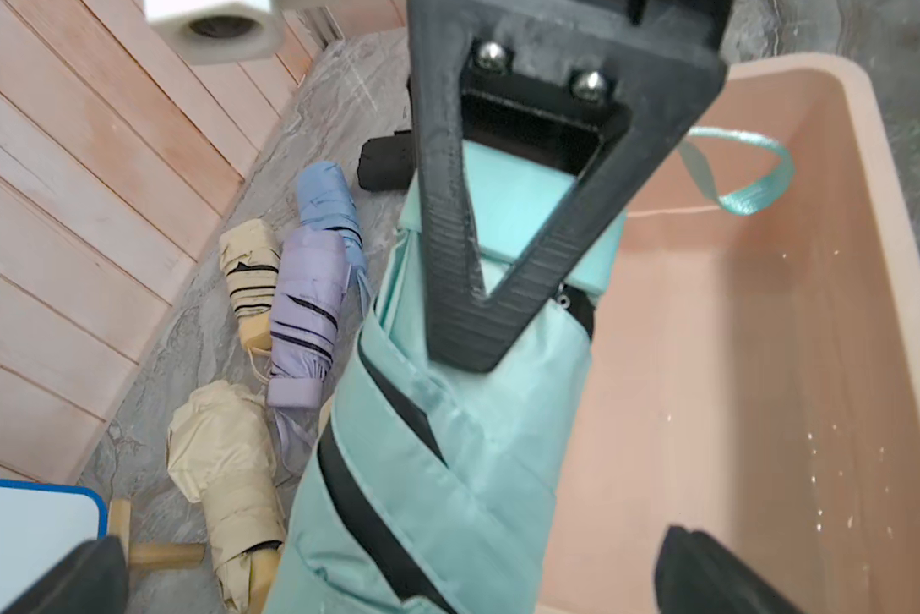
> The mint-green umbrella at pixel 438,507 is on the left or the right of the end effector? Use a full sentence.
The mint-green umbrella at pixel 438,507 lies to the gripper's right.
